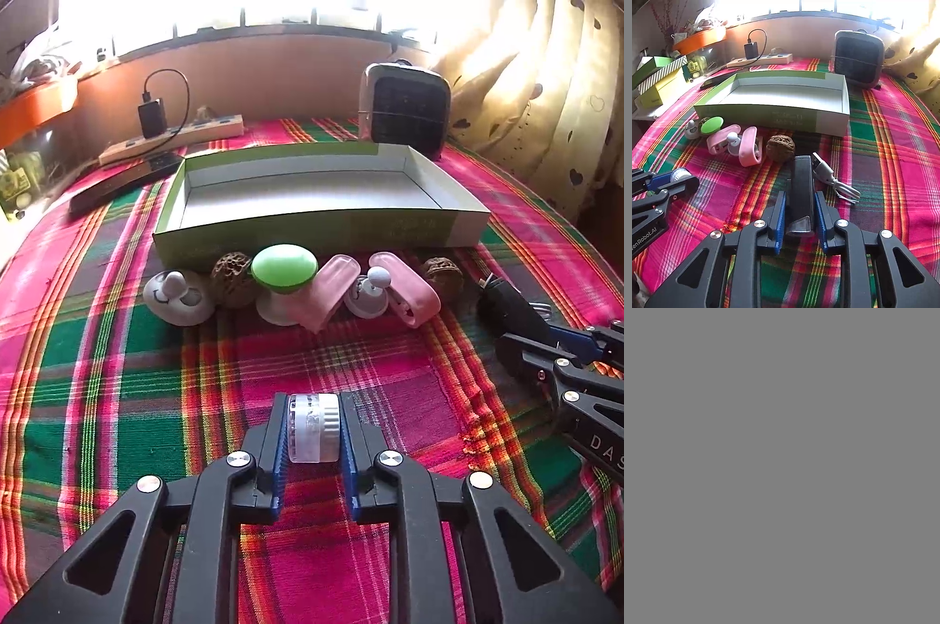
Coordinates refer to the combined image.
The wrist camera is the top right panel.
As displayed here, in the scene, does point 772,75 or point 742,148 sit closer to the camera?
point 742,148

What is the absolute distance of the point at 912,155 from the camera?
0.145 meters

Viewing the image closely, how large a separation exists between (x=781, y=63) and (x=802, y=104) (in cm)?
31.0

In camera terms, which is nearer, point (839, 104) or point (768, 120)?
point (768, 120)

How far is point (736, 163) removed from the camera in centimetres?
16.2

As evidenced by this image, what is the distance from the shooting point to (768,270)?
0.287 ft

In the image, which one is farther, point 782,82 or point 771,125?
point 782,82

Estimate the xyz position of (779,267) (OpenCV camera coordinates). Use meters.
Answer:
(-0.007, 0.088, 0.089)

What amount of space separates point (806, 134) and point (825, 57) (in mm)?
499

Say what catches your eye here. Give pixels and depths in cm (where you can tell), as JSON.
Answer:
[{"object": "green-topped disc", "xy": [712, 125], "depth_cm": 16.7}, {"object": "walnut", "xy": [780, 147], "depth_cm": 14.5}, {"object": "white knob", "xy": [734, 140], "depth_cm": 14.7}, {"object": "white USB cable", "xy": [830, 177]}]

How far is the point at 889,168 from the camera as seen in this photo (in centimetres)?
13.7

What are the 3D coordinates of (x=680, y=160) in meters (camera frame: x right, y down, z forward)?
(-0.158, 0.008, 0.176)

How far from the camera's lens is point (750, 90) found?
0.937 ft

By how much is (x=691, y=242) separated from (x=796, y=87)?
0.989ft

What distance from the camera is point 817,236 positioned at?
104 millimetres

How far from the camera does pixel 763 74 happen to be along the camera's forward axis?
0.279 meters

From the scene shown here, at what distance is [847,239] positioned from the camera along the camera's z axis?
0.059 metres

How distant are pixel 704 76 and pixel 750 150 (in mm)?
600
